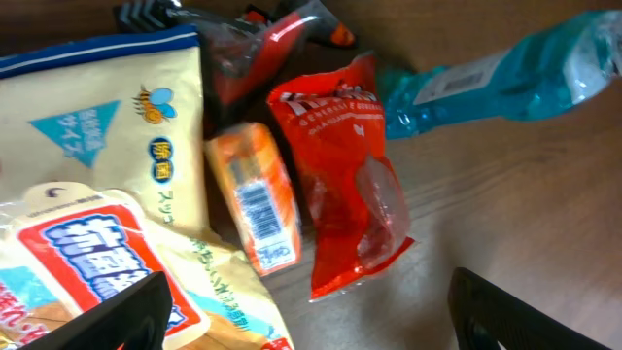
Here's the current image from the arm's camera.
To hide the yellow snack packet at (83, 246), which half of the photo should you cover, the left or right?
Left.
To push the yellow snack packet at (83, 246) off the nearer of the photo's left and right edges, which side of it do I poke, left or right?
Right.
